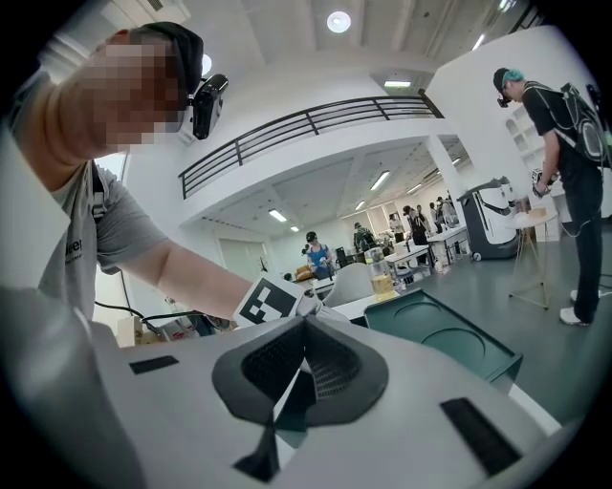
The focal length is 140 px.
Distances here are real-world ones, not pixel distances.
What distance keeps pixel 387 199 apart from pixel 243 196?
573.8cm

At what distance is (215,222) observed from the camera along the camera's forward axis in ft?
12.22

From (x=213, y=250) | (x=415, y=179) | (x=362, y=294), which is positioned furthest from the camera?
(x=415, y=179)

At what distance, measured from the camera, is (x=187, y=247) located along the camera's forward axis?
8.491 feet

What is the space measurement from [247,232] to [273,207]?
6.642ft

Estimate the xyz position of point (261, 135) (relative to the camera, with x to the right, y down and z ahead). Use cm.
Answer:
(-91.9, -226.8, 244.6)

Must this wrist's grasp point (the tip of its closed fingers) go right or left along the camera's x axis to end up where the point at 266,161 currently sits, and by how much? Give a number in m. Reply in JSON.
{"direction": "left", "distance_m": 0.691}

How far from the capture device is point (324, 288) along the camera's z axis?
210.6 centimetres

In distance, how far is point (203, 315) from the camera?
1.56 m

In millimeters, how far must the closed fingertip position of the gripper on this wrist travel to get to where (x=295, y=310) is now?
61

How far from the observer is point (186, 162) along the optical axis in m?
2.75

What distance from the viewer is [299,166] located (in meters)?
2.23

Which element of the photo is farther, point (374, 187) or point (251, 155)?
point (374, 187)

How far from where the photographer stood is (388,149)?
2.69m

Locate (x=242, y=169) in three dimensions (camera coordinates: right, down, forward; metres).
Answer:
(-1.154, -1.383, 2.294)

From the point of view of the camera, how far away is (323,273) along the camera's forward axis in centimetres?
251.3

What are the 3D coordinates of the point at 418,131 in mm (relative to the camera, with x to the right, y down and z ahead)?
(2151, -2222, 1919)

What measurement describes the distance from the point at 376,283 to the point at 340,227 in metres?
5.76

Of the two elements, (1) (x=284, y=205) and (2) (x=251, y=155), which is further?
(1) (x=284, y=205)

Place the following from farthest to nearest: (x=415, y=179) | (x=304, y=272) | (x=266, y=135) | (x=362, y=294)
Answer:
1. (x=304, y=272)
2. (x=415, y=179)
3. (x=266, y=135)
4. (x=362, y=294)

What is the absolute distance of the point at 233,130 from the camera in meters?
2.59

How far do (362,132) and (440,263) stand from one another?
2569 mm

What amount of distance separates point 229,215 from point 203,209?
4.250ft

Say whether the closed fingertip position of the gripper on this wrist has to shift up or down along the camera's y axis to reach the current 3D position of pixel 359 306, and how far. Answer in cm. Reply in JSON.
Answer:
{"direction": "down", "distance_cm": 16.0}

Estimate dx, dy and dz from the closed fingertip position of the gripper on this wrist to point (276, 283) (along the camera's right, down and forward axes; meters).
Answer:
(-0.029, -0.008, 0.063)

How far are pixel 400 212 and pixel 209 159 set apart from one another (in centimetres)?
678.1
